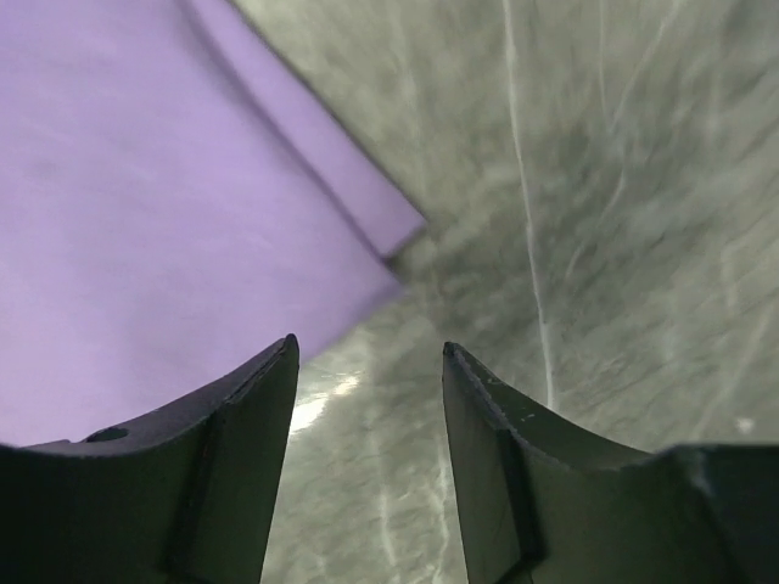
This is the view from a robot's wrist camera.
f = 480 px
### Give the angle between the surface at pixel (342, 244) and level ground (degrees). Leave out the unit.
18

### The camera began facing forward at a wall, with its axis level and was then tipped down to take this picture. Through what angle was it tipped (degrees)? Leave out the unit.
77

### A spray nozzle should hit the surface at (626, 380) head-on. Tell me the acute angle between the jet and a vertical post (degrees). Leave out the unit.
0

